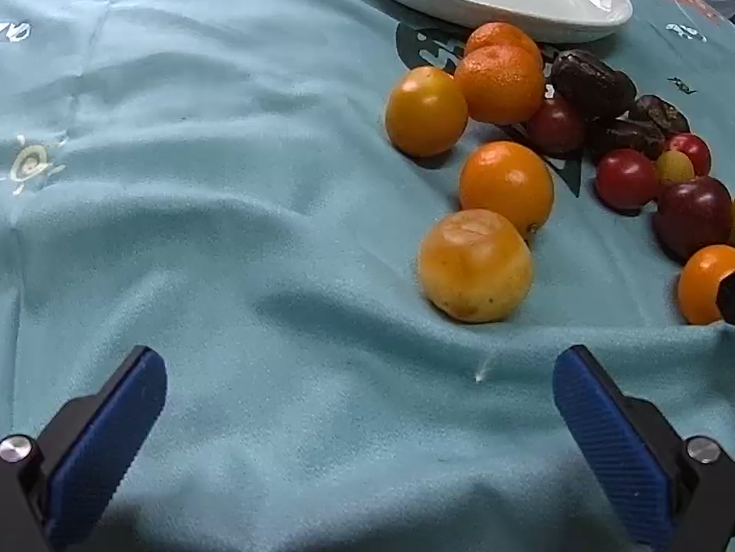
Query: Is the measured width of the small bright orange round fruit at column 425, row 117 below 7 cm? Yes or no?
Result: Yes.
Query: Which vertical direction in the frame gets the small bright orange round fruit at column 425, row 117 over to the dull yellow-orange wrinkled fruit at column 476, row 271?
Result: Down.
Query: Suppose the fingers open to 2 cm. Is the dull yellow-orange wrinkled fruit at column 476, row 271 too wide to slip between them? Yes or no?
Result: Yes.
